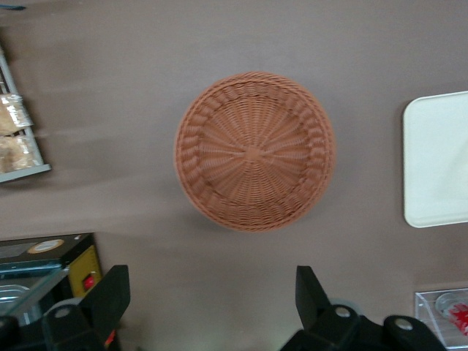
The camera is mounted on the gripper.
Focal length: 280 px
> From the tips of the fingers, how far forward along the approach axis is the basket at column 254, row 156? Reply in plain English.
40.9 cm forward.
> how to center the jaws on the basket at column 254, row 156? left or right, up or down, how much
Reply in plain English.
It needs 5.0 cm to the right and 3.0 cm up.
